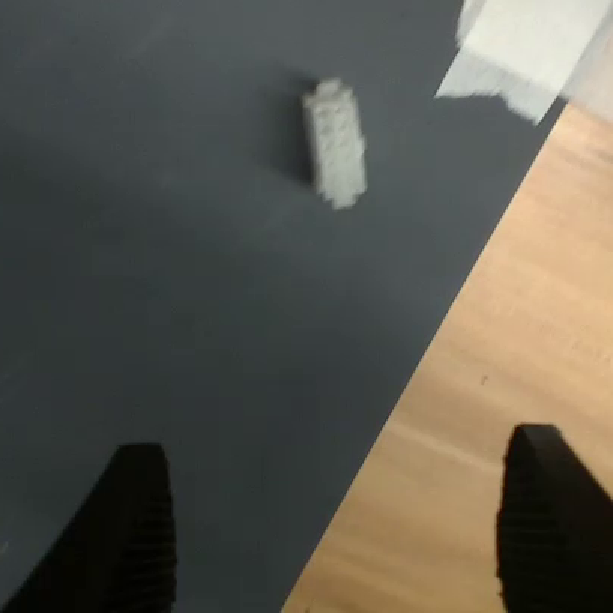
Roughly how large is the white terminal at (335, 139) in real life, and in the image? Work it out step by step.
Actual size ≈ 3.2 cm
Edge pixels: (328, 79), (344, 208)
Size in pixels = √((344 - 328)² + (208 - 79)²) = 130 px
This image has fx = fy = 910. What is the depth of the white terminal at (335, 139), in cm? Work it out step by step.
Distance from the camera = focal length · actual size / size in pixels = 910 · 3.2 / 130 = 22.4 cm
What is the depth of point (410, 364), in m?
0.264
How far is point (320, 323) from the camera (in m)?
0.257
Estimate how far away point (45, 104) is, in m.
0.234
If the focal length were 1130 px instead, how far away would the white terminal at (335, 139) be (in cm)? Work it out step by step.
Distance from the camera = focal length · actual size / size in pixels = 1130 · 3.2 / 130 = 27.8 cm
